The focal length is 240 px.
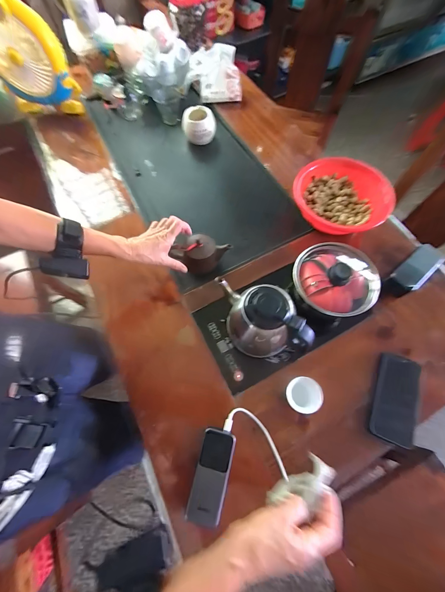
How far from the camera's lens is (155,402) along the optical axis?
1.654 ft

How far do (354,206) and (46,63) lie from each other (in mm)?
964

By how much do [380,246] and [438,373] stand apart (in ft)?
0.998

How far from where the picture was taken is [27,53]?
0.675m

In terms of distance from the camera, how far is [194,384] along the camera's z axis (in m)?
0.507

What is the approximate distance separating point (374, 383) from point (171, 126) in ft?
3.096

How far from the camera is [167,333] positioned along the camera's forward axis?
53.7 cm

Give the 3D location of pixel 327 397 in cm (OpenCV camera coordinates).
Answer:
(20.6, 20.0, 47.1)

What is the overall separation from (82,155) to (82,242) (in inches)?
30.34

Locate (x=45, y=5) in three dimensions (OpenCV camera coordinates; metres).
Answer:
(-0.807, -1.330, 1.096)

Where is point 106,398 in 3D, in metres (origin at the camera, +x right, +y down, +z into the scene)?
(-0.244, 0.216, 0.505)

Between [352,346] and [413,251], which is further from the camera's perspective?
[413,251]

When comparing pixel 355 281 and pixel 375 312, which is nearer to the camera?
pixel 355 281

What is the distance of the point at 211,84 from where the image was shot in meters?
0.757

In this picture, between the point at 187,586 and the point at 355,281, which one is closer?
the point at 187,586

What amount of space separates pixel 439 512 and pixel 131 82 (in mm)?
1512

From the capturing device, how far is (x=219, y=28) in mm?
1327

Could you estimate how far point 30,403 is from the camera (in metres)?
0.299

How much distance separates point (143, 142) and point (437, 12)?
5.977 ft

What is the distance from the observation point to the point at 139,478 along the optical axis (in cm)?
95.1

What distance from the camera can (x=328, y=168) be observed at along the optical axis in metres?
0.606

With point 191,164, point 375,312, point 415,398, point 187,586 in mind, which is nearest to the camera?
point 187,586

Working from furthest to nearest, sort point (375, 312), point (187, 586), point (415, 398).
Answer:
point (375, 312) → point (415, 398) → point (187, 586)
